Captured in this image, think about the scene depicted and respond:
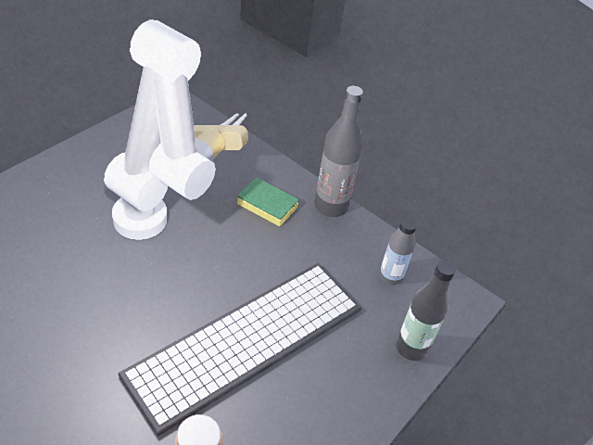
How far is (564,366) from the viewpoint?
7.045ft

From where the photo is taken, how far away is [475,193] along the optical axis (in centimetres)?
268.4

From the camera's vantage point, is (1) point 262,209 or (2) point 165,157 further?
(1) point 262,209

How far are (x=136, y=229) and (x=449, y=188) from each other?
171.4 cm

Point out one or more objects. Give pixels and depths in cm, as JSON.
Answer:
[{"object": "keyboard", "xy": [235, 347], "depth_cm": 112.9}, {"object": "bottle", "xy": [426, 314], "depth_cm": 106.8}, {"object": "sponge", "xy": [267, 201], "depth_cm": 136.7}]

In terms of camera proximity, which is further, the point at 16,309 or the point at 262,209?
the point at 262,209

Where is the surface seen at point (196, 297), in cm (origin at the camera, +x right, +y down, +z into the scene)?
(-18.6, 14.0, 121.3)

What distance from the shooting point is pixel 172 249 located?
1285mm

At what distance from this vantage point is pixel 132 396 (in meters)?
1.060

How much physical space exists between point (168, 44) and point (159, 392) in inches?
22.51

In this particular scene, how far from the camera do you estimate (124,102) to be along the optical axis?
9.348ft

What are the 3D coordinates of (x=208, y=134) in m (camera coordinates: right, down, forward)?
(-0.171, -0.171, 1.263)

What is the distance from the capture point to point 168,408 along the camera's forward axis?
104.3 cm

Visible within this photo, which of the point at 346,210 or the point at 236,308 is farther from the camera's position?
the point at 346,210

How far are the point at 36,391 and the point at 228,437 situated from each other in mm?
321

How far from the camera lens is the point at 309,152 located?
9.022 ft

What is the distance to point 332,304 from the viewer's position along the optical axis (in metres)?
1.216

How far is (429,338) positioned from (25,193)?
0.865 metres
